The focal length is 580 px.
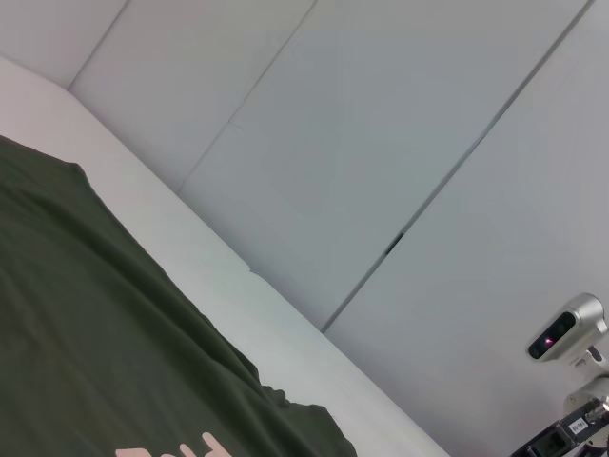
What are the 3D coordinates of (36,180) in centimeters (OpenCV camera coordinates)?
(-27.4, -5.5, 61.4)

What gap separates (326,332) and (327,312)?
0.03 m

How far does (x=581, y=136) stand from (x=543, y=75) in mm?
105

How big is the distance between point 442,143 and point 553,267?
0.782ft

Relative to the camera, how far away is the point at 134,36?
111.2 centimetres

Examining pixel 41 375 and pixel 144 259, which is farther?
pixel 144 259

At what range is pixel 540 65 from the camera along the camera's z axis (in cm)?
84.6

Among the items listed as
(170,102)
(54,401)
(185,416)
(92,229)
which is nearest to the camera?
(54,401)

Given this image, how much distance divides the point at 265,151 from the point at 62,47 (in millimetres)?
442

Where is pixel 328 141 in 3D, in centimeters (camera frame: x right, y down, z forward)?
(5.0, -14.9, 95.0)

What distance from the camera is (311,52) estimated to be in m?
0.98

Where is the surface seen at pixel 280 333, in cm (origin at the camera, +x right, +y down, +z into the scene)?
(-2.3, 13.1, 74.9)

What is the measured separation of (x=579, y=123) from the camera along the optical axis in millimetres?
815

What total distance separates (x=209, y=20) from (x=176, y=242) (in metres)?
0.48

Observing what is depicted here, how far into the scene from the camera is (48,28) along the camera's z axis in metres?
1.04

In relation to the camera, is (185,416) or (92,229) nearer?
(185,416)

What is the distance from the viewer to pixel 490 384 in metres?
0.82

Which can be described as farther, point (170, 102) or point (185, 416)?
point (170, 102)

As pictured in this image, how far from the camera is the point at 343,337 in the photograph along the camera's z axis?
900 millimetres

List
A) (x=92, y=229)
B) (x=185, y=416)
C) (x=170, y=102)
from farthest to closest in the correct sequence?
(x=170, y=102), (x=92, y=229), (x=185, y=416)

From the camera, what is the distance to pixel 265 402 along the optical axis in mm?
481

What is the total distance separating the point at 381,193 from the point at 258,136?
245 millimetres

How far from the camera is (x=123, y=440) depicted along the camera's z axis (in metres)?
0.35
